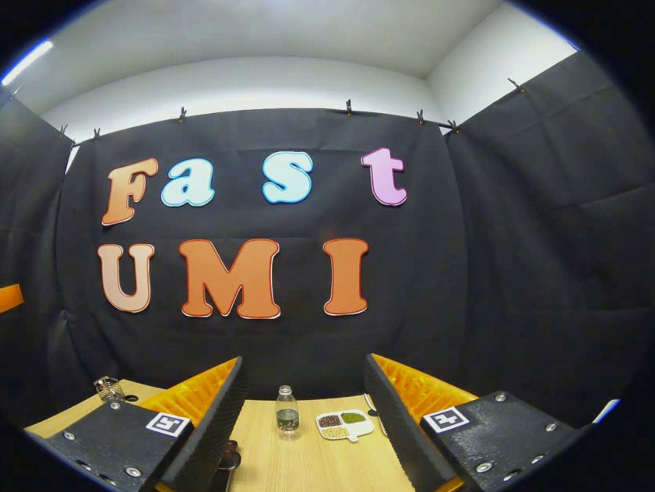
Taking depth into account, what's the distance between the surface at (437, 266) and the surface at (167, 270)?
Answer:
102.4cm
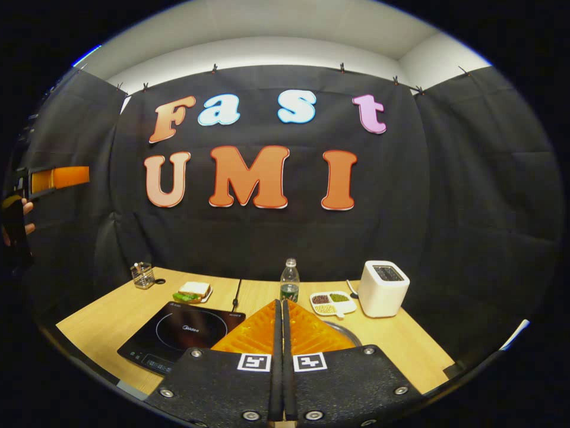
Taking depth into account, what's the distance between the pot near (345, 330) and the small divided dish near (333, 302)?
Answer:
18.0cm
